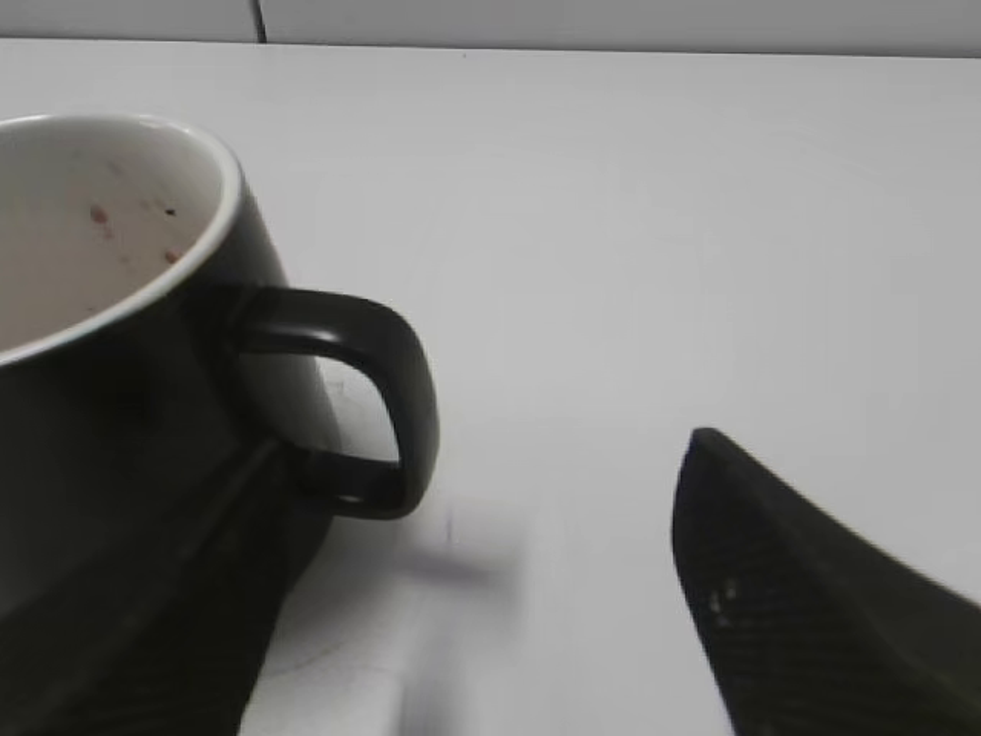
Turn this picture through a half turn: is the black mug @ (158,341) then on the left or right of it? right
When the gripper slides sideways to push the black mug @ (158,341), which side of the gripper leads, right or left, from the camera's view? left
